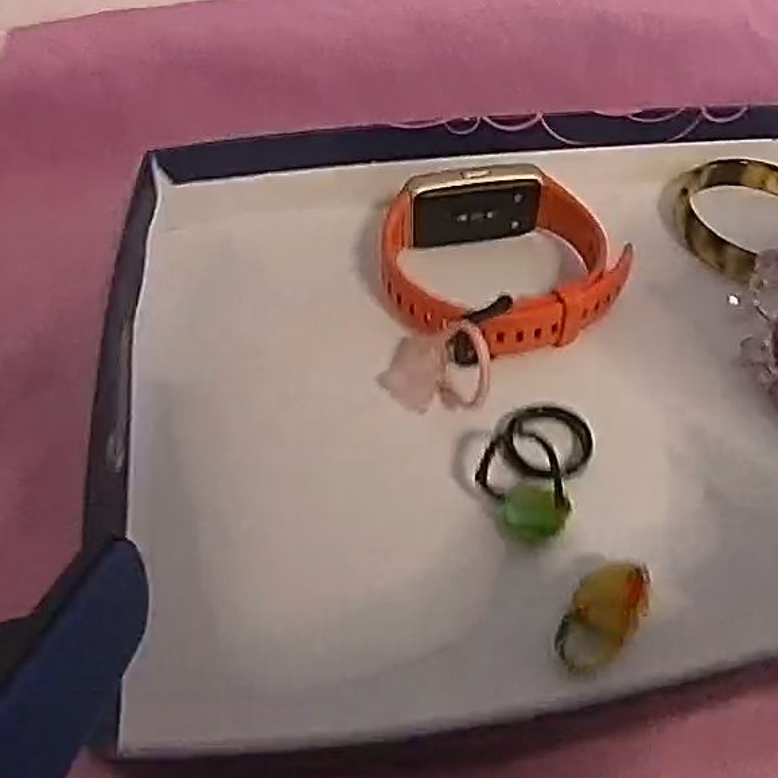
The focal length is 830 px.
### Rotating the picture 90 degrees counterclockwise, which would sit farther right, the orange smartwatch or the green stone pendant?
The green stone pendant.

### For the green stone pendant to come early in a sideways sweep across the picture, which side should the sweep start on, right or left?
Right.

